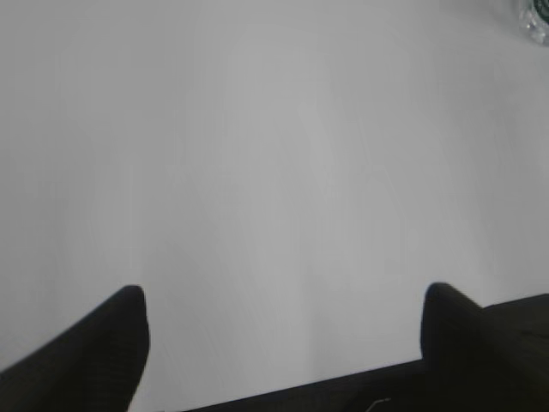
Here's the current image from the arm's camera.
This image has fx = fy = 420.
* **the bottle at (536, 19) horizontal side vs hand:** right
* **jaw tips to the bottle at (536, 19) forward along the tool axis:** 12 inches
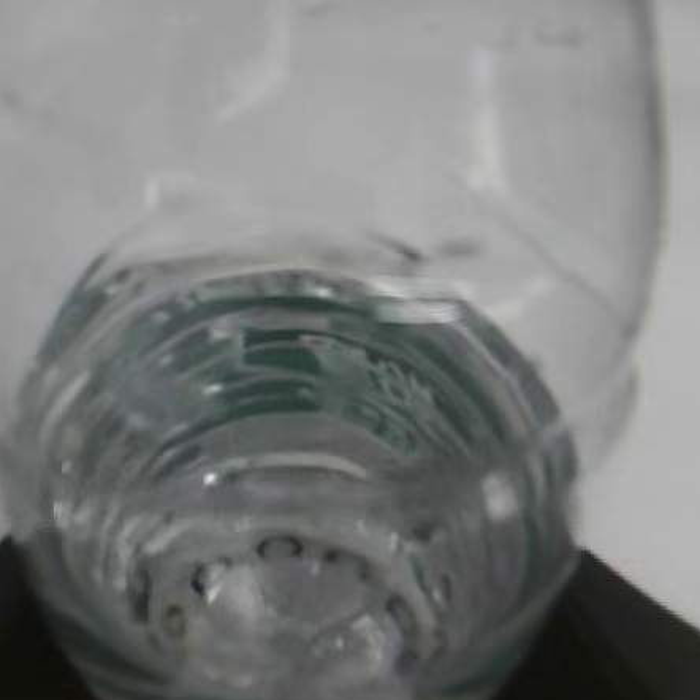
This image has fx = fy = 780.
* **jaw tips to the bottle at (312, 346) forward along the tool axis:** 4 inches
